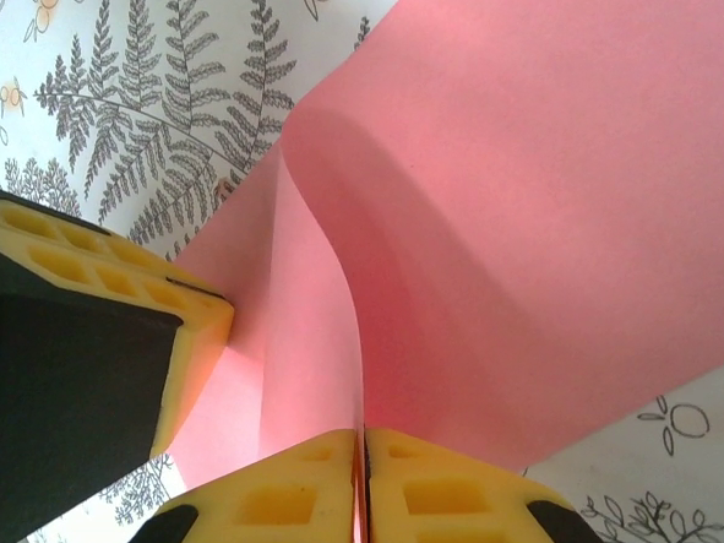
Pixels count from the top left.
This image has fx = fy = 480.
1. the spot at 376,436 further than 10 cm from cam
no
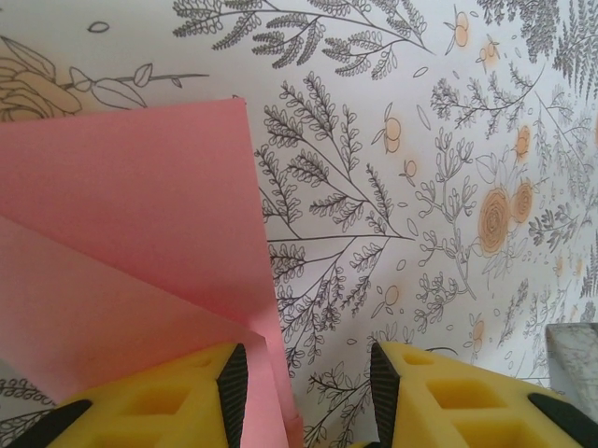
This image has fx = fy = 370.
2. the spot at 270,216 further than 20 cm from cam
no
